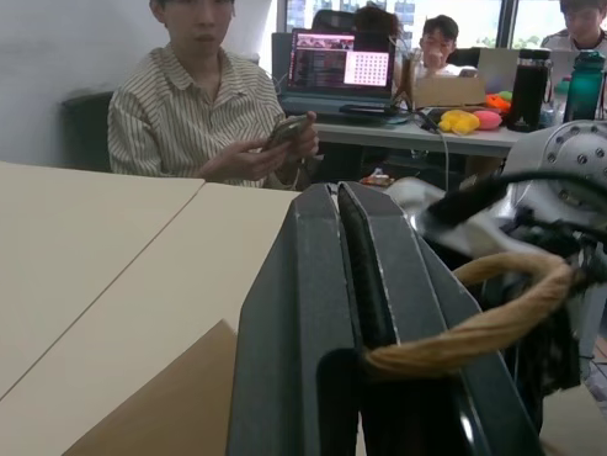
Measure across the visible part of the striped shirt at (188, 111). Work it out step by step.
True span ≈ 40.4 cm
Edge pixels: (110, 111), (281, 111)
Apparent span = 281 - 110 = 171 px
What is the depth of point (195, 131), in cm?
104.1
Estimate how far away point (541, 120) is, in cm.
129.3
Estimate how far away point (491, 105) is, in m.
1.344
